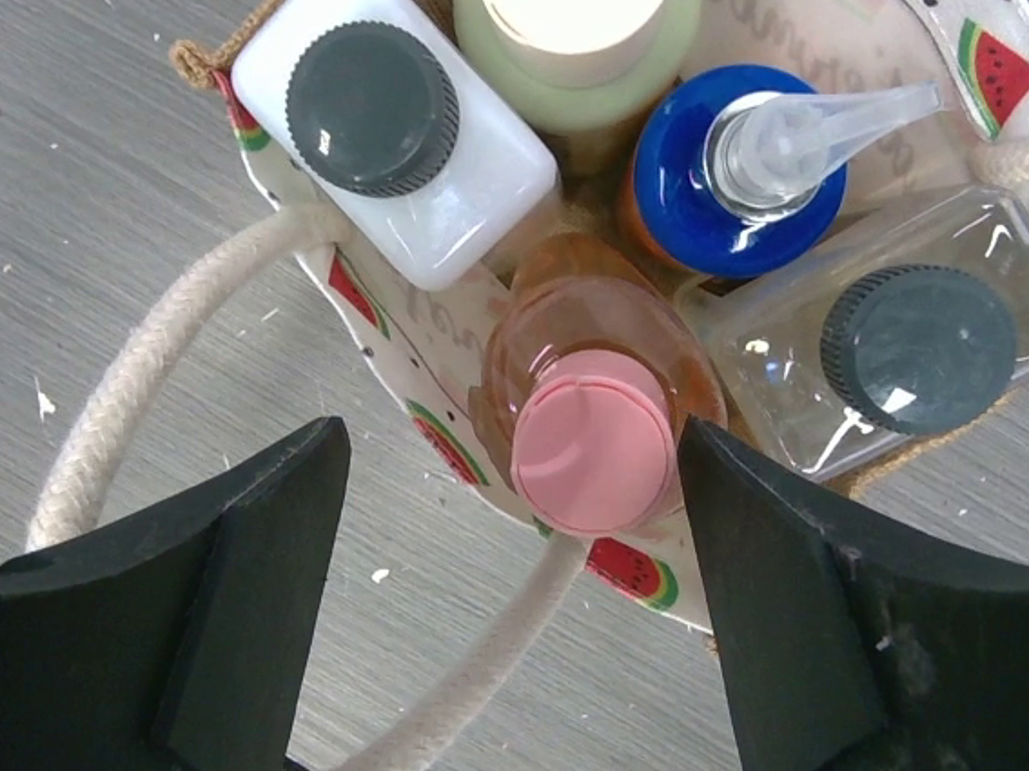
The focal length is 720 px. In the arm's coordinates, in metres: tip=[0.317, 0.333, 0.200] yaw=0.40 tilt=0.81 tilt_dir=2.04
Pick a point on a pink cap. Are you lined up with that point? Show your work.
Pink cap: at (594, 450)
Where the gripper would land if lowered straight down: (511, 434)
Gap right in the image ≈ 0.017 m
Gap up in the image ≈ 0.001 m
Image right, in the arm's axes = (cos(yaw), sin(yaw)) = (cos(0.40), sin(0.40)) = (0.921, 0.389)
Image up, in the arm's axes = (-sin(yaw), cos(yaw)) = (-0.389, 0.921)
Move = gap right × image right + gap up × image up = 0.017 × (0.921, 0.389) + 0.001 × (-0.389, 0.921) = (0.015, 0.008) m
Goal = tip + move = (0.317, 0.333) + (0.015, 0.008) = (0.332, 0.341) m
Length of the move = √(0.015² + 0.008²) = 0.017 m
Lined up (within 0.02 m)? 0.017 < 0.02, so yes
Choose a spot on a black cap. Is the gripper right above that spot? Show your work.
Black cap: at (372, 104)
Where the gripper would land if lowered straight down: (511, 434)
Gap right in the image ≈ -0.028 m
Gap up in the image ≈ 0.068 m
Image right, in the arm's axes = (cos(yaw), sin(yaw)) = (cos(0.40), sin(0.40)) = (0.921, 0.389)
Image up, in the arm's axes = (-sin(yaw), cos(yaw)) = (-0.389, 0.921)
Move = gap right × image right + gap up × image up = -0.028 × (0.921, 0.389) + 0.068 × (-0.389, 0.921) = (-0.052, 0.052) m
Goal = tip + move = (0.317, 0.333) + (-0.052, 0.052) = (0.265, 0.385) m
Length of the move = √((-0.052)² + 0.052²) = 0.074 m
Lined up (within 0.02 m)? 0.074 ≥ 0.02, so no
